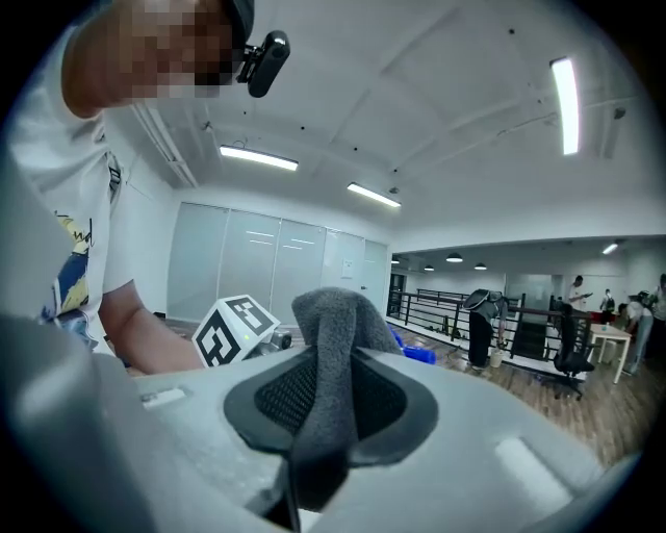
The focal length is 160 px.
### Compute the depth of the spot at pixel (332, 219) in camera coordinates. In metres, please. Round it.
3.74 m

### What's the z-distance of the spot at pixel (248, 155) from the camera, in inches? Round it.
72 in

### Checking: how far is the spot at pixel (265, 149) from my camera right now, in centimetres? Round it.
256 cm

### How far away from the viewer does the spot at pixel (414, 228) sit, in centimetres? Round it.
387 cm

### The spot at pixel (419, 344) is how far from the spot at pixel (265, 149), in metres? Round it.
5.04 m

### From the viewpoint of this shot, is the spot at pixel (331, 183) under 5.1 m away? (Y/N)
Y

